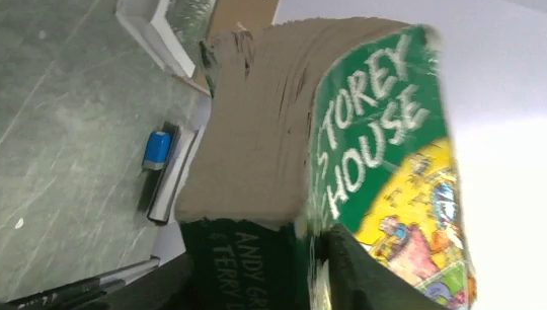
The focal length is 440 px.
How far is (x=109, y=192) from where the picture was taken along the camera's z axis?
0.553 meters

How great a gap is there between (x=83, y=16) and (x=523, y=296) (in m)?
0.881

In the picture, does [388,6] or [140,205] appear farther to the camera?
[388,6]

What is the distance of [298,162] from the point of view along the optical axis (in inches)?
3.50

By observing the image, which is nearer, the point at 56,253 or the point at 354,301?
the point at 354,301

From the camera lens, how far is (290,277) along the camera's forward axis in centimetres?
8.8

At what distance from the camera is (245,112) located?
99 millimetres

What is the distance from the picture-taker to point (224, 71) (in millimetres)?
109

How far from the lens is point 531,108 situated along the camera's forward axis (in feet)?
2.859

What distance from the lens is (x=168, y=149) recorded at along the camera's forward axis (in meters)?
0.658

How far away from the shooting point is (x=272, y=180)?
8.6 centimetres

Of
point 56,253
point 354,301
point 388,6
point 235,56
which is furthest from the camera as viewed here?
point 388,6

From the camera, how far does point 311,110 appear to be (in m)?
0.101

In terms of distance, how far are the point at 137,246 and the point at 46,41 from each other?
42.8cm

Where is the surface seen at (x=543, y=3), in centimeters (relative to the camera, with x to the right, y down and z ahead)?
(55.3, -31.0, 86.8)

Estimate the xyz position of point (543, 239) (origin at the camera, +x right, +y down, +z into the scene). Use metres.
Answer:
(0.544, 0.170, 0.834)

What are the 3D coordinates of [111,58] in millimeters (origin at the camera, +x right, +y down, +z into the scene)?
(-166, -99, 466)

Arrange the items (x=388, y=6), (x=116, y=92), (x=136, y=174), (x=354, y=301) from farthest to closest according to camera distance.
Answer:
(x=388, y=6), (x=136, y=174), (x=116, y=92), (x=354, y=301)

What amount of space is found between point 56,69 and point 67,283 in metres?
0.258

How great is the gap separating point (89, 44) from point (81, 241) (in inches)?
8.98

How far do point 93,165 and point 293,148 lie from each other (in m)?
0.446

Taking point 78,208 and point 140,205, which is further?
point 140,205

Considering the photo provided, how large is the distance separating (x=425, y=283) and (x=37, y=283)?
0.401m
